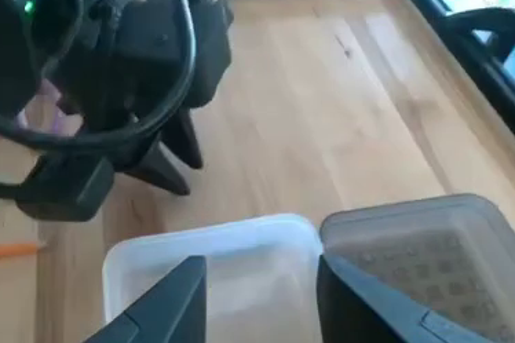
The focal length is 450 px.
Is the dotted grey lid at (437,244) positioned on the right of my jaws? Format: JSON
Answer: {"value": true}
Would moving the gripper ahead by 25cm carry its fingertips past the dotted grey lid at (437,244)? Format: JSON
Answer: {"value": true}
